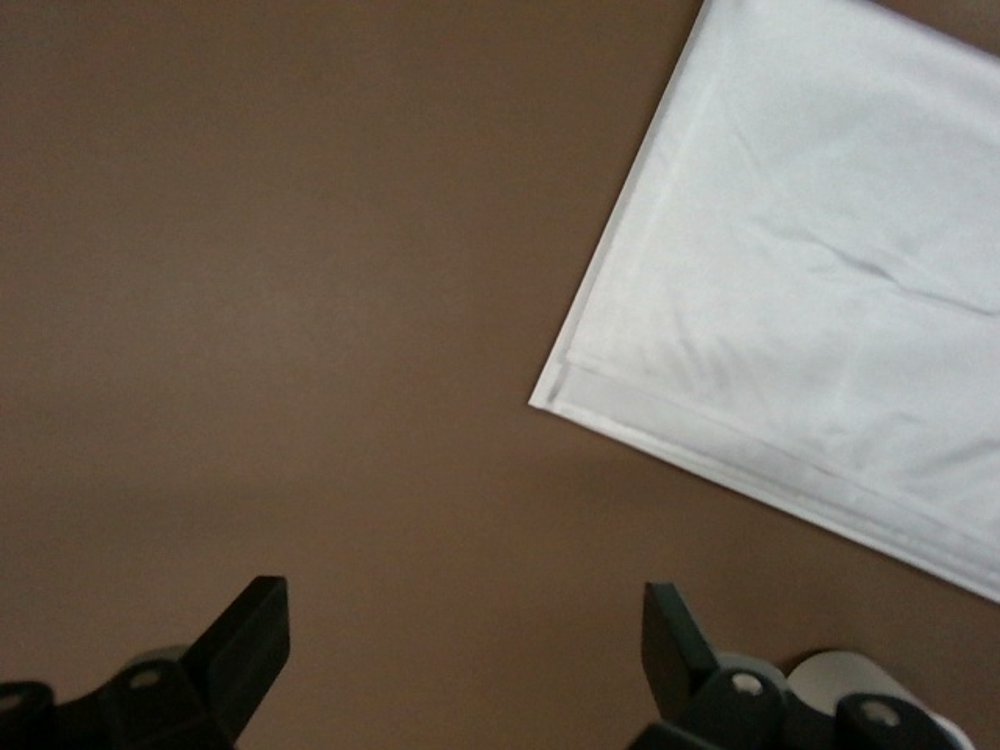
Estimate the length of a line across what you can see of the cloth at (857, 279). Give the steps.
Physical span ~ 35.4 cm
Edge pixels: (764, 500), (957, 44)
Span in pixels = sqrt((957 - 764)**2 + (500 - 44)**2) = 495 px
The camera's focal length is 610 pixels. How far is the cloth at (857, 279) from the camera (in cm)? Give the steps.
Depth = focal length * physical span / span in pixels = 610 * 35.4 / 495 = 43.6 cm
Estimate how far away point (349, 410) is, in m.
0.448
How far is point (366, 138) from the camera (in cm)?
43.5
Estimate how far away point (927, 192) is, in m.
0.438
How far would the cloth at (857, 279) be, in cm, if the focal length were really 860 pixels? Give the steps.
Depth = focal length * physical span / span in pixels = 860 * 35.4 / 495 = 61.5 cm
